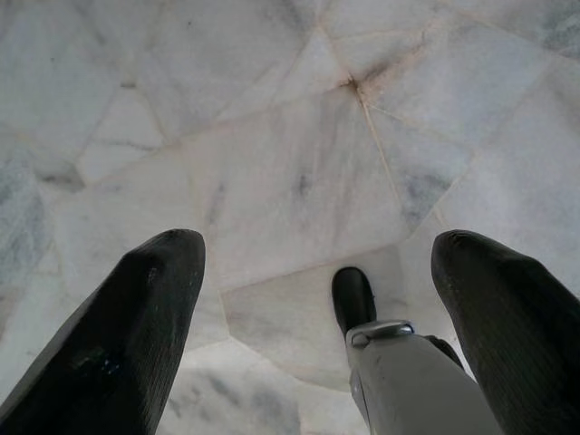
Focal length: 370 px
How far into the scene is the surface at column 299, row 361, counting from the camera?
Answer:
Approximately 0.679 m.
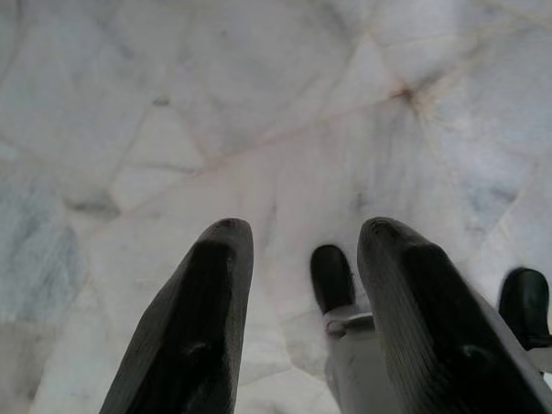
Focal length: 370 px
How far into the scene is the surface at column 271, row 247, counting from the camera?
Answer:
Approximately 0.689 m.
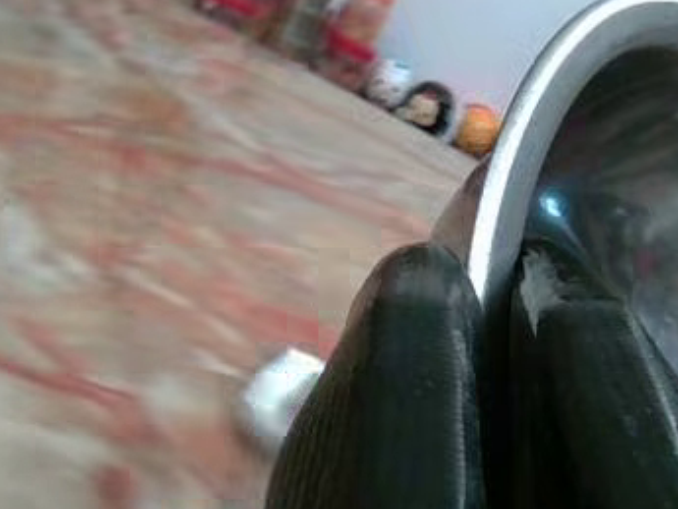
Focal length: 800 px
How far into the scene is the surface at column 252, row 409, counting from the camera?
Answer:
Approximately 0.329 m.
